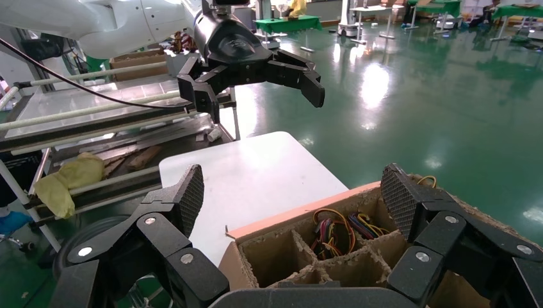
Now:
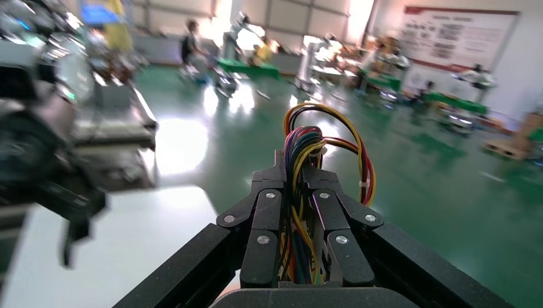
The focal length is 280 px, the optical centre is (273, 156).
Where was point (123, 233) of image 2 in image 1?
[234, 172]
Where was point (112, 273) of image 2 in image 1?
[238, 201]
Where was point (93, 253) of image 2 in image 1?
[217, 188]
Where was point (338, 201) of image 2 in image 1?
on the gripper
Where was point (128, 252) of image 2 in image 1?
[244, 185]
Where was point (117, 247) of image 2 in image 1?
[234, 183]
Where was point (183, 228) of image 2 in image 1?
[282, 163]
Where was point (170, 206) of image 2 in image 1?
[264, 148]
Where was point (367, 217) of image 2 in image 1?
on the gripper
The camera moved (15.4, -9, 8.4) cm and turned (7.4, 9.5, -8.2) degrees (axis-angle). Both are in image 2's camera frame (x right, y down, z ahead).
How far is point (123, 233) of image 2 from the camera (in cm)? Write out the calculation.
In image 1: (234, 172)
Lens distortion: small
Corrected for the turn = (234, 172) rotated by (-7.4, -9.5, 8.2) degrees = (180, 201)
Disparity in x = 180 - 123 = 57 px
Pixels from centre = 180 - 273 = -93 px
Depth = (focal length * move right - pixels from centre * move ahead) / disparity = (280 * 15.4 - (-93) * 8.4) / 57 = (4312 - (-781.2)) / 57 = 5093.2 / 57 = 89.4 cm
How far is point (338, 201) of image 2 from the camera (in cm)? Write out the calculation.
In image 1: it moves with the camera, so can't triangulate
Estimated depth ~ 11.0 cm
